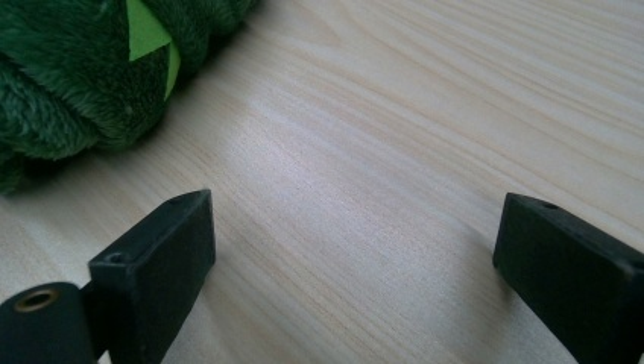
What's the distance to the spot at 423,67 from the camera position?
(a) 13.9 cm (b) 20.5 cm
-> a
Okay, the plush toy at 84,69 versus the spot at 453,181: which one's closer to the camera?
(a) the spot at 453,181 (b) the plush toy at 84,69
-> b
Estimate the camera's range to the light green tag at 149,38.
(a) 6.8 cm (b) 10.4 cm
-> b
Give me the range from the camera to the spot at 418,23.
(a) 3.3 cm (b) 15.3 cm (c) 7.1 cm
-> b
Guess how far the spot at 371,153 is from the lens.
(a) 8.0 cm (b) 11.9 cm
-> b
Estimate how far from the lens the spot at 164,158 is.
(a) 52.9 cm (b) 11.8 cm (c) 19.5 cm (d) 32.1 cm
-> b
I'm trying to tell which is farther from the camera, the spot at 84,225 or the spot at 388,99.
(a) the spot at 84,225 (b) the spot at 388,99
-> b
